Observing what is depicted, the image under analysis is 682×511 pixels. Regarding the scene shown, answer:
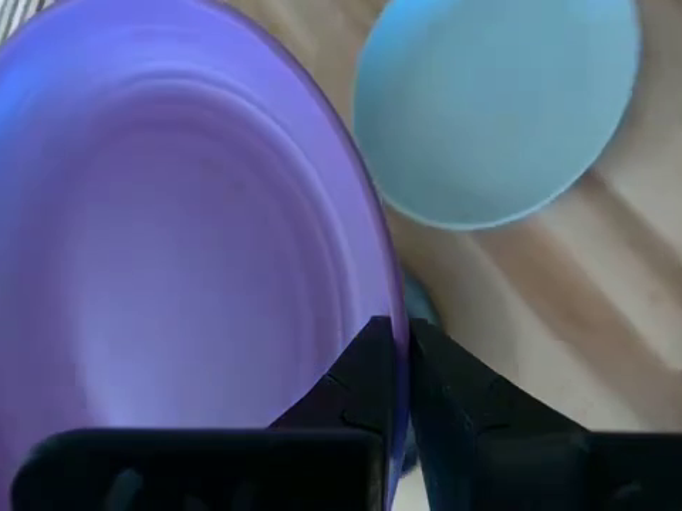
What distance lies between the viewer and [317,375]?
5.11 inches

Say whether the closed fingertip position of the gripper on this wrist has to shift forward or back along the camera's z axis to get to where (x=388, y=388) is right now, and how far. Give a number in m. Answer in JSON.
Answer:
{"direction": "back", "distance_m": 0.038}

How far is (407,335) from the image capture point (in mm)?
93

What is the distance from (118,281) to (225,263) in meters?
0.047

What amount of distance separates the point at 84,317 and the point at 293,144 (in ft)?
0.359

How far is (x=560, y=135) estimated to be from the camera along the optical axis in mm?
285

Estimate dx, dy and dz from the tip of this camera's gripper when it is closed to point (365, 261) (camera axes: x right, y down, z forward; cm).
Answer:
(-0.9, -1.8, 0.2)

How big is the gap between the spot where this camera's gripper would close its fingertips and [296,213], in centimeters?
4.7

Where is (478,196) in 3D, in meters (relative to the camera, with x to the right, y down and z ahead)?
(0.096, -0.041, 0.318)

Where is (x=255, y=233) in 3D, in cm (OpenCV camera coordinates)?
(-2.6, -0.7, 13.9)

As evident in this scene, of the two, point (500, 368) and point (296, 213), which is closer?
point (296, 213)

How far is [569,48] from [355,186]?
0.258 metres

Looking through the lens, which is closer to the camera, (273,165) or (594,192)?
(273,165)

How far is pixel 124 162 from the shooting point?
0.521 ft

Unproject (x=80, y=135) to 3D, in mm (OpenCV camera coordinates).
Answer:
(-90, -41, 162)

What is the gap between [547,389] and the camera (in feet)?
0.955

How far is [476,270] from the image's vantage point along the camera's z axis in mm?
325

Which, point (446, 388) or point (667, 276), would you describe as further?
point (667, 276)

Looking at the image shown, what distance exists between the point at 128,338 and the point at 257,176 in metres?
0.078

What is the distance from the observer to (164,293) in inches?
6.17

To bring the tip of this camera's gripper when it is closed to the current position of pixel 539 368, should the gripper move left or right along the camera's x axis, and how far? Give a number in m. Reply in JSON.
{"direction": "right", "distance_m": 0.115}

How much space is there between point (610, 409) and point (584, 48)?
0.222 metres

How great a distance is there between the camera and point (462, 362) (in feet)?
0.261

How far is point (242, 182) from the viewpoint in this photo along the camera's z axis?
0.139 meters

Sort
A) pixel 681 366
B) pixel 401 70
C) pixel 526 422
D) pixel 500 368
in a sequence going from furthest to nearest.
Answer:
pixel 401 70 > pixel 500 368 > pixel 681 366 > pixel 526 422

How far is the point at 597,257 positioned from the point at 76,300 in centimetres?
27.5

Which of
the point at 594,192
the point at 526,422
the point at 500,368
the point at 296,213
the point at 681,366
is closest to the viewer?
the point at 526,422
